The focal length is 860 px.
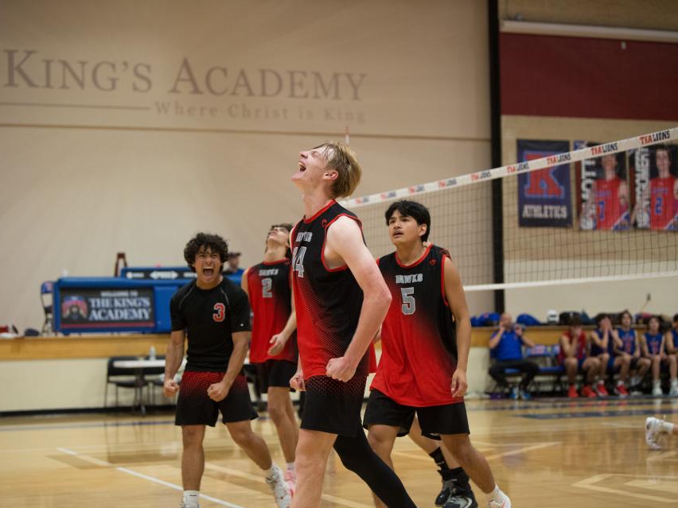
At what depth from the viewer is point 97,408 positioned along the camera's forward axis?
47.2 ft

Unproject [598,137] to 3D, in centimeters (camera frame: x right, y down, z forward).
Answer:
(601, -271, 1988)

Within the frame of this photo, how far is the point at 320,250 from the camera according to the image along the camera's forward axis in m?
3.74

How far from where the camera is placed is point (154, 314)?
47.1ft

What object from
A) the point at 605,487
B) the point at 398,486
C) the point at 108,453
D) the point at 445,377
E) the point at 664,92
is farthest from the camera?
the point at 664,92

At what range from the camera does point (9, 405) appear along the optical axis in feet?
45.8

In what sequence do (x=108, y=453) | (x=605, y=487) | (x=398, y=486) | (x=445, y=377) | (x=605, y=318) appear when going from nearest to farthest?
1. (x=398, y=486)
2. (x=445, y=377)
3. (x=605, y=487)
4. (x=108, y=453)
5. (x=605, y=318)

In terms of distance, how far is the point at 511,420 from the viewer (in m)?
11.9

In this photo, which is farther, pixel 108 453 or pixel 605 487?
pixel 108 453

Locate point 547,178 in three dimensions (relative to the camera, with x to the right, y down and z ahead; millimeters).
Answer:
(4625, -1680, 19114)

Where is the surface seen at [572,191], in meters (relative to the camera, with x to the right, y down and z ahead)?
(5.22, -1.40, 19.20)

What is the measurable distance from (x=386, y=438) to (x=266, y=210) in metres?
13.5

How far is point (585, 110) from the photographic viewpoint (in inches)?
785

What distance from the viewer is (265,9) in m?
18.5

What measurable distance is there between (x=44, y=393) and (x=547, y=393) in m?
9.32

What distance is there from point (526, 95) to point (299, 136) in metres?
5.28

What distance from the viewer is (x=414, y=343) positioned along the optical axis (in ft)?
17.3

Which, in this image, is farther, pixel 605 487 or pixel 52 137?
pixel 52 137

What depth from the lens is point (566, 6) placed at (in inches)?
789

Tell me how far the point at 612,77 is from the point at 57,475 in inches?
648

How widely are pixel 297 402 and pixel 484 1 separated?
34.5ft

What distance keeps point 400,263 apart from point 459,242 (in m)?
13.3

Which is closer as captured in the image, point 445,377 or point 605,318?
point 445,377
